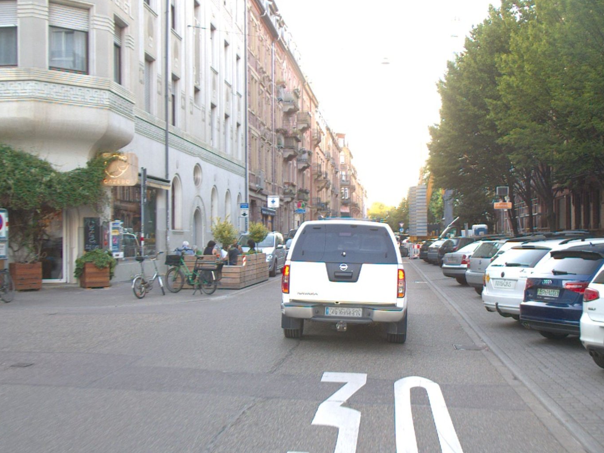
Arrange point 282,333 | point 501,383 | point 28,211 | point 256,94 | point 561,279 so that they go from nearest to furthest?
point 501,383 → point 561,279 → point 282,333 → point 28,211 → point 256,94

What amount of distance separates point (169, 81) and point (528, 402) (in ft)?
75.1

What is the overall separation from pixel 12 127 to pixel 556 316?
557 inches

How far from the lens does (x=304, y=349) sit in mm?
9726

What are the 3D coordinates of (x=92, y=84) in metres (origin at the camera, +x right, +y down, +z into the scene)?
(-5.56, -3.60, 19.02)

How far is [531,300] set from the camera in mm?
10660

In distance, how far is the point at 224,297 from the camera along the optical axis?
17.1 metres

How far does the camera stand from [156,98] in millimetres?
25868

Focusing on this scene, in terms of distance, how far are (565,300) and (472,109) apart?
25.7 metres

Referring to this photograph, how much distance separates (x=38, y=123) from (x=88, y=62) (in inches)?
87.0

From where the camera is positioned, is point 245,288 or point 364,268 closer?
point 364,268

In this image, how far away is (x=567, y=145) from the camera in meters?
24.2

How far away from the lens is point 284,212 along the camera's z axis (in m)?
59.1

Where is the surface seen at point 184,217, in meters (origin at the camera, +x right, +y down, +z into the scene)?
(-4.80, -0.33, 29.22)

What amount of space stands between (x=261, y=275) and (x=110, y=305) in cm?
845

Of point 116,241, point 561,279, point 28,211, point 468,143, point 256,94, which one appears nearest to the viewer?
point 561,279

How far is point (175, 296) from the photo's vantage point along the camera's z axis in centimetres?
1757

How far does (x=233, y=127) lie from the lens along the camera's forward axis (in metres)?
38.9

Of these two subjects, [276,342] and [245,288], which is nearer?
[276,342]

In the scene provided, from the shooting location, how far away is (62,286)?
19748 millimetres

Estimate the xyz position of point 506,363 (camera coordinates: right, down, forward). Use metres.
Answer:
(2.62, 1.67, 9.20)

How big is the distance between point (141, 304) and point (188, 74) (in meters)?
16.3

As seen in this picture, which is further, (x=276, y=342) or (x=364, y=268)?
(x=276, y=342)
